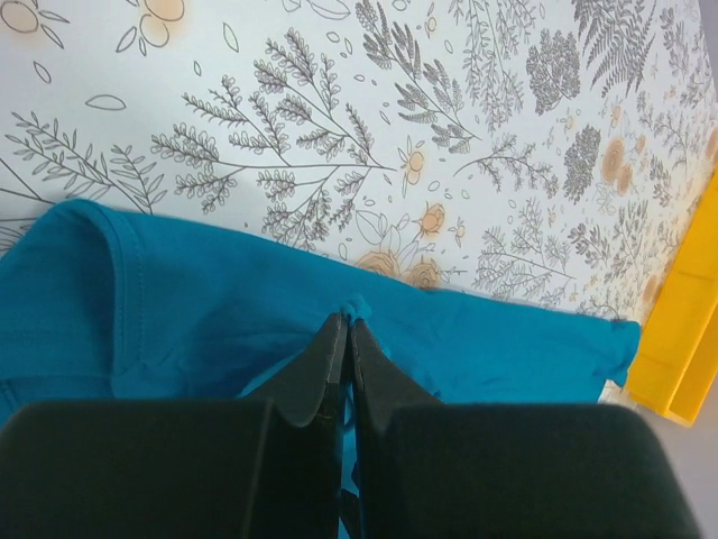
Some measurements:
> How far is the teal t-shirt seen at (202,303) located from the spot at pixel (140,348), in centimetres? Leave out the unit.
2.7
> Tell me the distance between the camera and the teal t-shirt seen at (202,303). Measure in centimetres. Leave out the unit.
17.3
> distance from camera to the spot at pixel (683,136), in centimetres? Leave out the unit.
48.8
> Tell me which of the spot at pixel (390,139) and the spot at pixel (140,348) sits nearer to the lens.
spot at pixel (140,348)
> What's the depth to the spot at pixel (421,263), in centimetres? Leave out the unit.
26.5
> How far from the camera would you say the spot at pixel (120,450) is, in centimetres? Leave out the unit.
3.0
